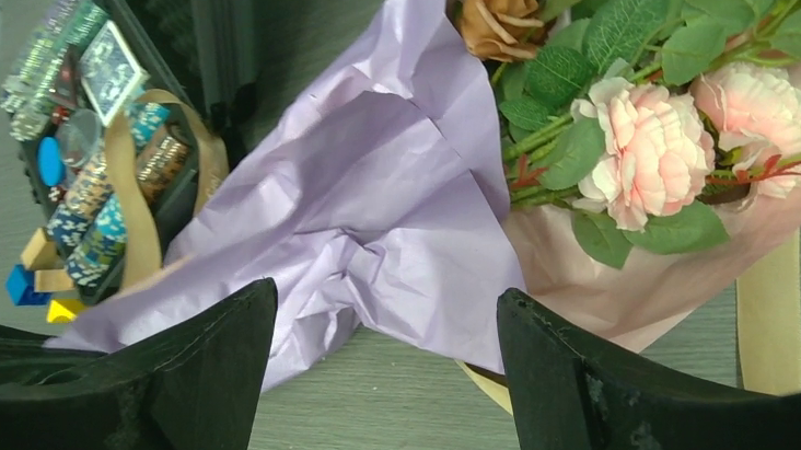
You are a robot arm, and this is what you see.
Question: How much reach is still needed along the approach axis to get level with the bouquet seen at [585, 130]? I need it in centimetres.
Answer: 10.6 centimetres.

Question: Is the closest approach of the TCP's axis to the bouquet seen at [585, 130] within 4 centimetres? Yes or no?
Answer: No.

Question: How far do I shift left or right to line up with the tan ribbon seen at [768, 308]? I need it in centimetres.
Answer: Right: 19.5 centimetres.

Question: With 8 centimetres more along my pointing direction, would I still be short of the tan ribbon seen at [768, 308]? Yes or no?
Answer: No.

